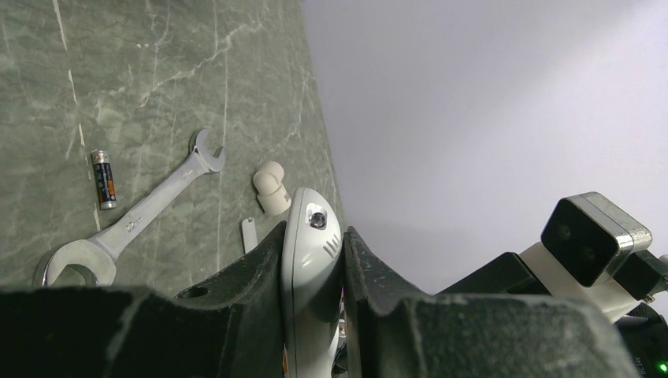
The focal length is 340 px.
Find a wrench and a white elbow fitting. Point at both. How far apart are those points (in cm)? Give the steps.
Wrench: at (94, 252), depth ≈ 22.2 cm
White elbow fitting: at (274, 198), depth ≈ 43.5 cm
Difference across the image ≈ 8.8 cm
Depth difference = 43.5 - 22.2 = 21.3 cm
Straight-line distance = √(difference across the image² + depth difference²) = √(8.8² + 21.3²) = 23.0 cm
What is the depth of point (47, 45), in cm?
23.1
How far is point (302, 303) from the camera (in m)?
0.104
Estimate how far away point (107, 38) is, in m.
0.278
